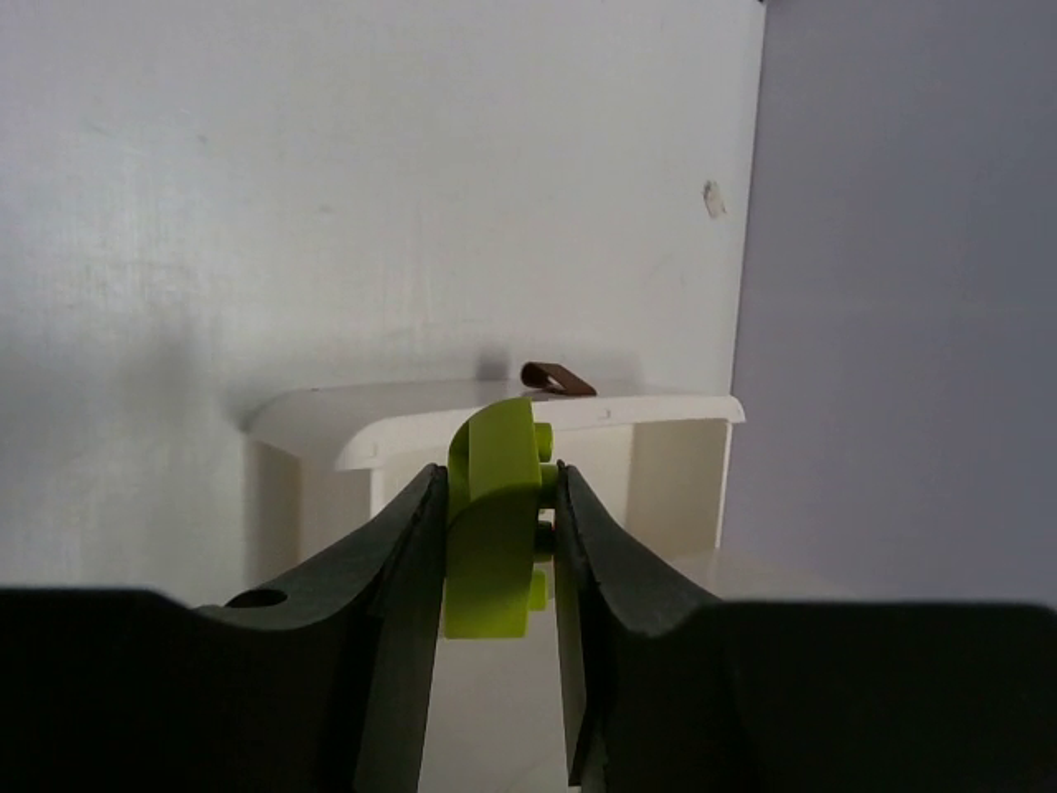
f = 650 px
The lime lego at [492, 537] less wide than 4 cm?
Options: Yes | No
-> Yes
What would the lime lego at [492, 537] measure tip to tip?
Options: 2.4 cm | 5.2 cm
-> 5.2 cm
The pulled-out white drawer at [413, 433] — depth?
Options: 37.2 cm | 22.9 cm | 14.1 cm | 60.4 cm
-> 22.9 cm
